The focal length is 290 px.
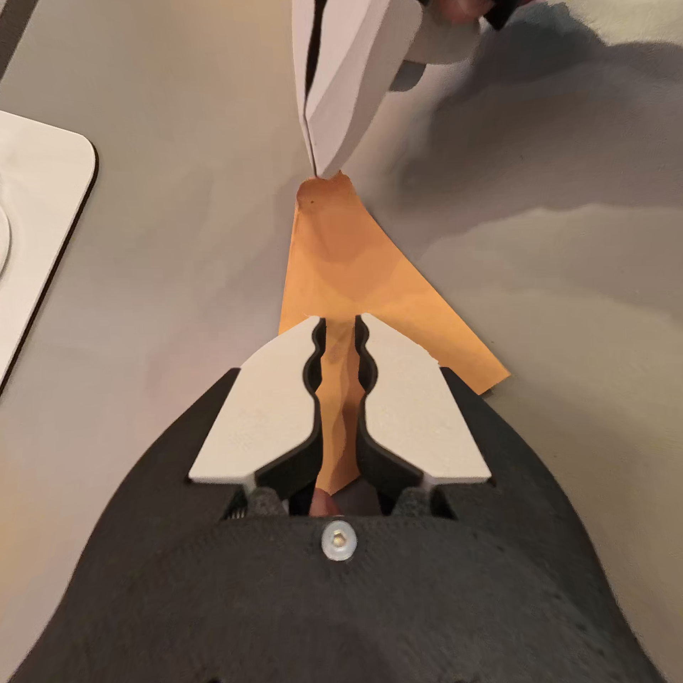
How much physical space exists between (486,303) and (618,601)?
12.4 centimetres

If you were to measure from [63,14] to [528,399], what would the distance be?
0.445 m

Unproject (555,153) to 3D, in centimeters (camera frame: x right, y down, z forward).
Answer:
(9.9, -8.7, 13.2)

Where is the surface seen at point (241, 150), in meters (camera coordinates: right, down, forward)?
(-0.062, -0.119, 0.178)

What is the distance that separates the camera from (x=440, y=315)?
13.7 centimetres

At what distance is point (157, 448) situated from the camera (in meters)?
0.068

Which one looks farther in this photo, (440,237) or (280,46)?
(280,46)

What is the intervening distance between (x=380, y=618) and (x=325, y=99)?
13.0 cm

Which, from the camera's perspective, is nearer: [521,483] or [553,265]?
[521,483]

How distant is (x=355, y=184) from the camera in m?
0.156

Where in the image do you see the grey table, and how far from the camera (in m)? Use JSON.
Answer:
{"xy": [166, 258], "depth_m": 0.183}

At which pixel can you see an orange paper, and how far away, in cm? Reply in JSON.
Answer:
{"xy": [351, 266], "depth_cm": 15.0}

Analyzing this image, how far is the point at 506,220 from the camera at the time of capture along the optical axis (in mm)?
134

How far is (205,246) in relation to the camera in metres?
0.177

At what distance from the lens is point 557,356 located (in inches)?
4.85

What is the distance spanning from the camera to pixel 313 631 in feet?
0.130

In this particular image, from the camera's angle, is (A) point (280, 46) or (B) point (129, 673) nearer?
(B) point (129, 673)

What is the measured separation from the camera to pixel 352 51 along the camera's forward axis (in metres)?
0.081

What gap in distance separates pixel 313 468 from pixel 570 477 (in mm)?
111
